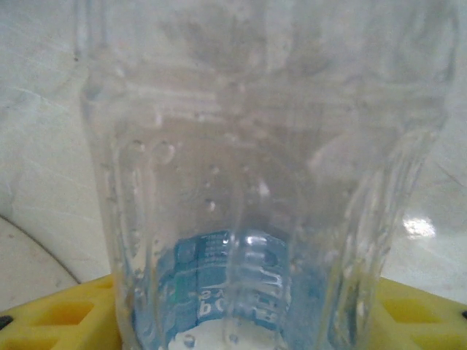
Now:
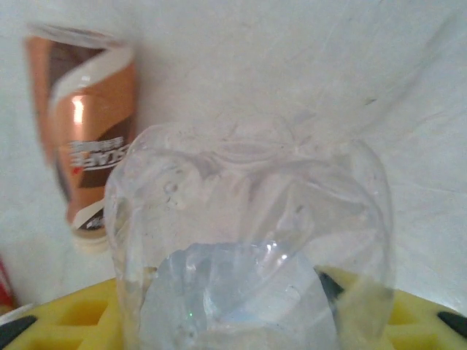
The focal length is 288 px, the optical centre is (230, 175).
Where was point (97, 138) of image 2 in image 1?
out of view
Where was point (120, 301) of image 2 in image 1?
on the gripper
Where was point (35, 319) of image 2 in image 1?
on the gripper
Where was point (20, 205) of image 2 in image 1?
out of view
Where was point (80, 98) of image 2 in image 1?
out of view
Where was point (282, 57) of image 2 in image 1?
out of view
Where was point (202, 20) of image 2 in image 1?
out of view
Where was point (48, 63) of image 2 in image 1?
out of view
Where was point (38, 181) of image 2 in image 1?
out of view
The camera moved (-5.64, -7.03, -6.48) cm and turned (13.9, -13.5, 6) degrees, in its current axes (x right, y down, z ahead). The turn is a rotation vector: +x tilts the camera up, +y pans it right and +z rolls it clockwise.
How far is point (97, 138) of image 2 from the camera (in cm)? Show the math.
Match in image 1: out of view, so can't triangulate
Depth ≈ 17.6 cm
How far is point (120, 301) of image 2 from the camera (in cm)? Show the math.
Match in image 1: it moves with the camera, so can't triangulate
Depth ≈ 7.0 cm
